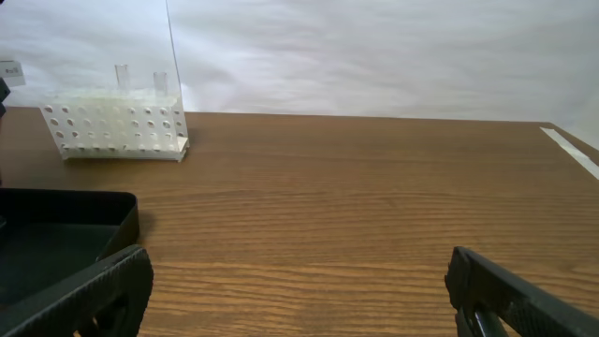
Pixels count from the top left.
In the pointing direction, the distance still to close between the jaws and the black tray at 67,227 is 0.156 m.
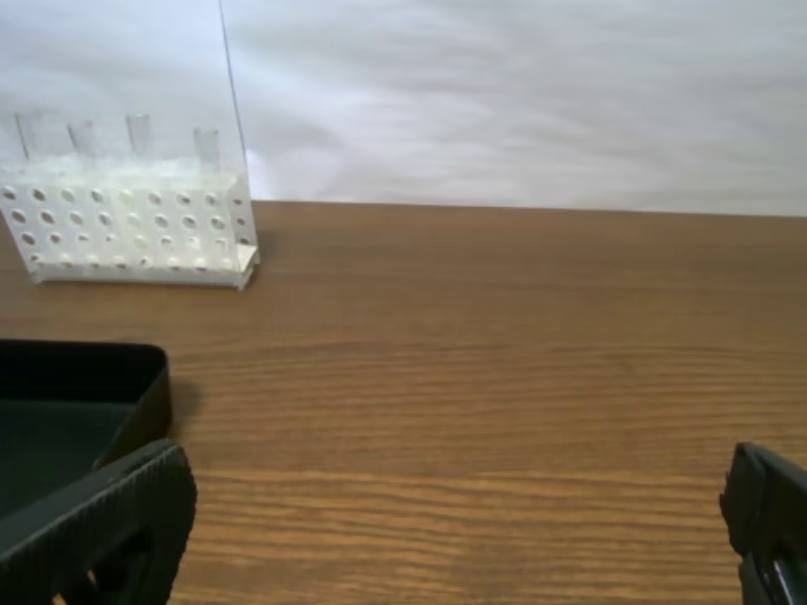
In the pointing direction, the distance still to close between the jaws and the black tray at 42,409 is 0.155 m.
